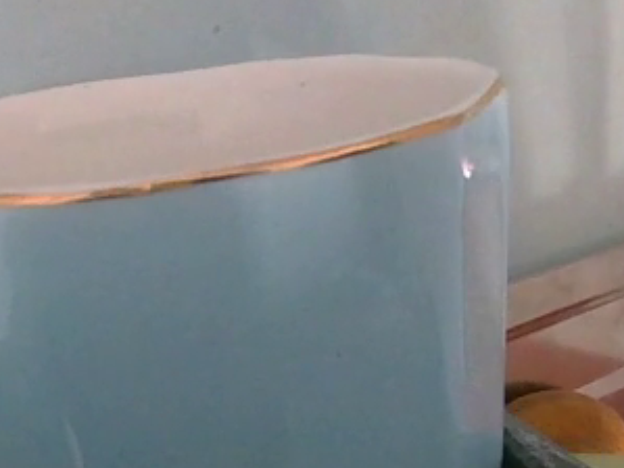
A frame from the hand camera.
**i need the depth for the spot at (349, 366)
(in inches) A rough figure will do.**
4 inches

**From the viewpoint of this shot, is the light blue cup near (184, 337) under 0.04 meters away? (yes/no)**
no

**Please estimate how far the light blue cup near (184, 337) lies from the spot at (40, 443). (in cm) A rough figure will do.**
2 centimeters

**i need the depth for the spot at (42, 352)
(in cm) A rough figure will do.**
9 centimeters

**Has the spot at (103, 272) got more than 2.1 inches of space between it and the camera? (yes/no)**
yes

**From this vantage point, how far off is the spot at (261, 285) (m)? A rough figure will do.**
0.09 meters

